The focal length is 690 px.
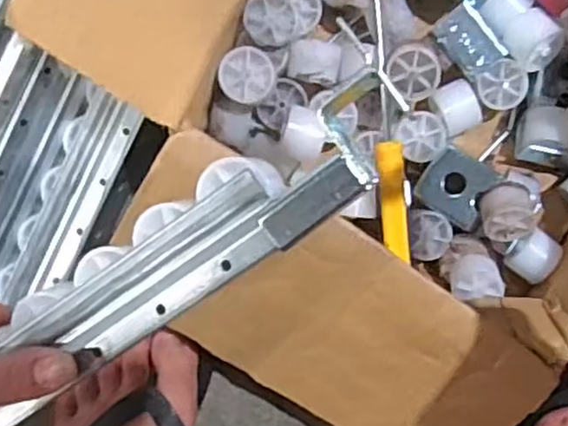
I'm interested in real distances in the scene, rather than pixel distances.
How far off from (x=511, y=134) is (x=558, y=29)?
0.082 m

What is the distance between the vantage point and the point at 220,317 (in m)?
0.431

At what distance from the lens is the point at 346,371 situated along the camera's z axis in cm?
43.5

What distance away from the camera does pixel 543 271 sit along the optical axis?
45.7 centimetres

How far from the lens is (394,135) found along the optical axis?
0.465 metres

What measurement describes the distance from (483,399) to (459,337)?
46mm

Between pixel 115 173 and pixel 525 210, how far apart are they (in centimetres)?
26.9

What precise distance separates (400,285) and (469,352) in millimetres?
59

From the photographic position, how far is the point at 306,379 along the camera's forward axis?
446 millimetres

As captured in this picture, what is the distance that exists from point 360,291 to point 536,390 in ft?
0.396

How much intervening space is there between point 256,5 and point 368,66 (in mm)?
84

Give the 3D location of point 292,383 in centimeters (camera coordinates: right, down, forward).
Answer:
(0.7, 11.1, 44.8)

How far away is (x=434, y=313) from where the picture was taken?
1.279 ft

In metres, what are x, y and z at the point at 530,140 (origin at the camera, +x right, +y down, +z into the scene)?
(0.171, -0.050, 0.461)

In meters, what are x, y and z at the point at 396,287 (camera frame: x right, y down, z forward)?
(0.066, 0.043, 0.389)

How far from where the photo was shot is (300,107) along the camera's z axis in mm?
467

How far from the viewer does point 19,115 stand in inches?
17.77

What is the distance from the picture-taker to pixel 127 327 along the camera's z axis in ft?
1.027
